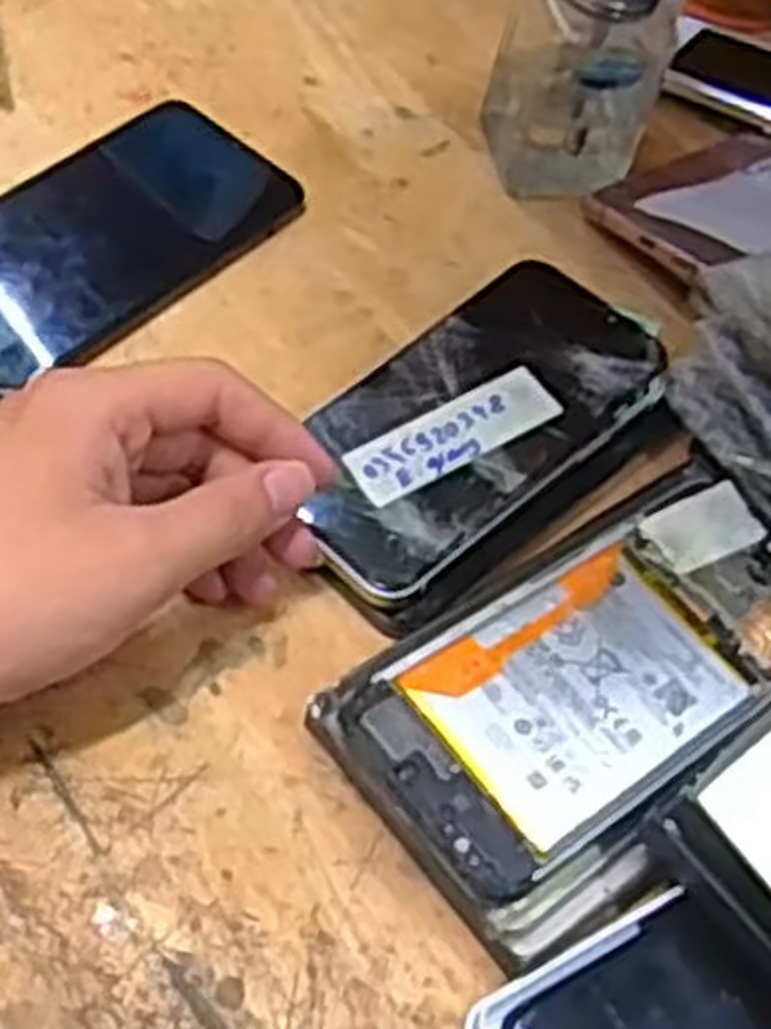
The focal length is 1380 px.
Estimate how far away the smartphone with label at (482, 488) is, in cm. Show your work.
Edge pixels: (329, 565), (634, 318)
Real span ≈ 13.2 cm
Span in pixels = √((634 − 329)² + (565 − 318)²) = 392 px
Distance = focal length × real span / span in pixels = 1380 × 13.2 / 392 = 46.5 cm
